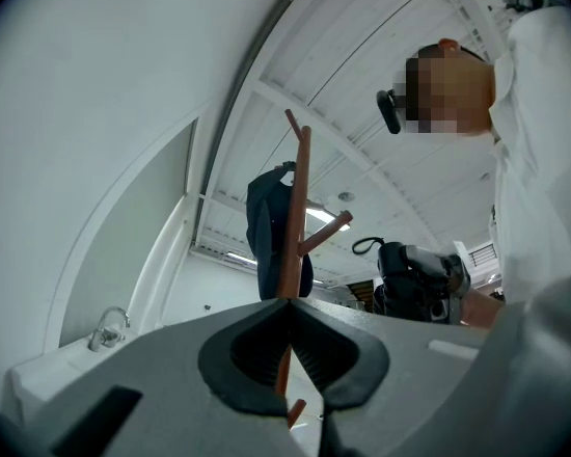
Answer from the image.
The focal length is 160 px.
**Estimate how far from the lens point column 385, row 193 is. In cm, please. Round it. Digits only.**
214

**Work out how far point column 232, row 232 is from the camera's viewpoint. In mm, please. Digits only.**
3866

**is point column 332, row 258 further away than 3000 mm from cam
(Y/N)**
Y

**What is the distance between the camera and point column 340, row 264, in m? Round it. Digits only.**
4.84

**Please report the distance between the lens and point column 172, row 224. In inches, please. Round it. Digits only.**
78

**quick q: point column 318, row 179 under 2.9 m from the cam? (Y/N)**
Y

